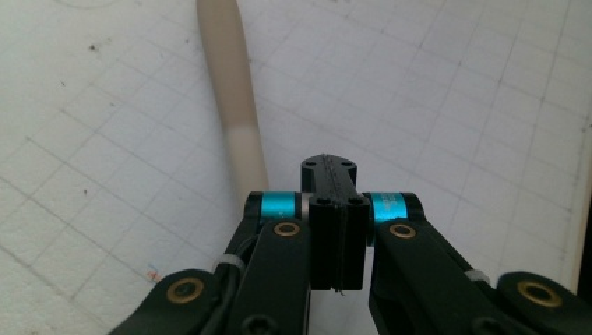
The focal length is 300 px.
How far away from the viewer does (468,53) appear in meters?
0.177

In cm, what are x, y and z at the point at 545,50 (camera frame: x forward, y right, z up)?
(18.1, 15.0, 7.0)

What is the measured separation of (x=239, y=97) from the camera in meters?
0.151

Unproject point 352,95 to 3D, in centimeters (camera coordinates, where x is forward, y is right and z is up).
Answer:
(16.2, 3.0, 3.8)

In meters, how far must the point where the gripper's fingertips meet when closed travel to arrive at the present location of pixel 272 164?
0.038

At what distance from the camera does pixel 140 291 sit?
4.68 inches

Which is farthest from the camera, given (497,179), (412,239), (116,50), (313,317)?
(116,50)

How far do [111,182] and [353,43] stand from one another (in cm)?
14.8

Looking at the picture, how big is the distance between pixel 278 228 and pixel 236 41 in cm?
13.4

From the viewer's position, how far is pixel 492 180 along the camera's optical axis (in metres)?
0.144

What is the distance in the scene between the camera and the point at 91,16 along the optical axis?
18.1 cm

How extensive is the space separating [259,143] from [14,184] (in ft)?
0.364

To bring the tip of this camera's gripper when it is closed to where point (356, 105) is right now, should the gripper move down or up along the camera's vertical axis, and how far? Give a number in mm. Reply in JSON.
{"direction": "up", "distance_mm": 40}

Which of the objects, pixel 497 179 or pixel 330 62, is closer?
pixel 497 179

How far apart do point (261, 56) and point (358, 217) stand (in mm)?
129

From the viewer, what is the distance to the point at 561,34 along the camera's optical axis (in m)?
0.188

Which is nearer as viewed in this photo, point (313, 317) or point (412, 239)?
point (412, 239)

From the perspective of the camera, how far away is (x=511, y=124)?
0.157m

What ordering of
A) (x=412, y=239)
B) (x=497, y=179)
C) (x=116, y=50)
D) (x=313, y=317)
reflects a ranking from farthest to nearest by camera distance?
1. (x=116, y=50)
2. (x=497, y=179)
3. (x=313, y=317)
4. (x=412, y=239)

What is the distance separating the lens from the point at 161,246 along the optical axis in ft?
0.414

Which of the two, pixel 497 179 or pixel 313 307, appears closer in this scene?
pixel 313 307

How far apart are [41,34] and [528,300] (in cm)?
24.4

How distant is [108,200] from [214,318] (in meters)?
0.111

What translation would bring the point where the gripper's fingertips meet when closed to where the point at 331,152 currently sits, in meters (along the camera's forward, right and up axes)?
(0.033, 0.007, 0.014)

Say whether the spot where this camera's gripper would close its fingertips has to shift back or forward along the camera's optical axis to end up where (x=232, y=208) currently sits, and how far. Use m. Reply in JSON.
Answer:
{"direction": "forward", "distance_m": 0.020}

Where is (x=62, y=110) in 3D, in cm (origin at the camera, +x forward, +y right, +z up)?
(15.2, -11.9, 2.9)

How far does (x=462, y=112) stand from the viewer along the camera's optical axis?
0.160m
